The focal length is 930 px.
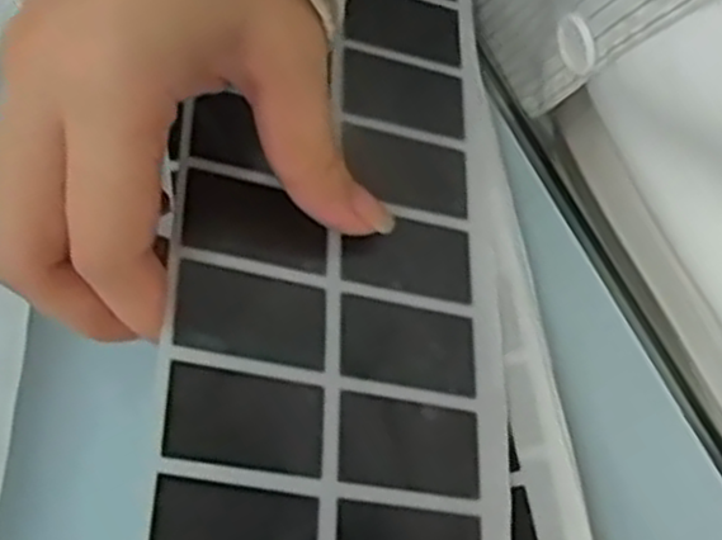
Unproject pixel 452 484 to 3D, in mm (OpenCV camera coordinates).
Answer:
(24, 57, 241)

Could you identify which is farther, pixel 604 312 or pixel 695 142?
pixel 604 312

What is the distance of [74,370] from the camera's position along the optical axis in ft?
0.865

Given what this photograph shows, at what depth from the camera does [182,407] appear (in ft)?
0.720

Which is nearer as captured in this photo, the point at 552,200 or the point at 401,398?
the point at 401,398

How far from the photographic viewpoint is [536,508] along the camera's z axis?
247 millimetres

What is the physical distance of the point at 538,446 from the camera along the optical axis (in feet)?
0.839

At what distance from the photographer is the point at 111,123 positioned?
20.3cm

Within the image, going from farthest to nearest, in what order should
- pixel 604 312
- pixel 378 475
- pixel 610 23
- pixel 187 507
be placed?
pixel 604 312
pixel 610 23
pixel 378 475
pixel 187 507

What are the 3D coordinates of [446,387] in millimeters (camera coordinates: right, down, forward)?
(23, 32, 254)

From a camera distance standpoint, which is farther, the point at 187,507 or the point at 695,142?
the point at 695,142

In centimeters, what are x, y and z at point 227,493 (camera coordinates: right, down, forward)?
(-3.2, 5.3, 21.4)

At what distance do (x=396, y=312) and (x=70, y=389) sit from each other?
0.317 feet

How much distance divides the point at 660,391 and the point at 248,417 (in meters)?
0.139

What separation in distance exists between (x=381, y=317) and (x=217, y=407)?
56 millimetres

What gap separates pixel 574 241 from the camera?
1.010 ft

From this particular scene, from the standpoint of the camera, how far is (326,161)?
9.59 inches

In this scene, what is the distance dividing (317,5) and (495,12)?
12.4 cm

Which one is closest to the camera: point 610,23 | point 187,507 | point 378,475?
point 187,507

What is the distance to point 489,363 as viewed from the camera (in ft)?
0.863

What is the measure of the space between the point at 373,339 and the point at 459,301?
3.2 centimetres

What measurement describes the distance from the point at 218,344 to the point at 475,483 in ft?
0.254

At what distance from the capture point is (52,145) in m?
0.208
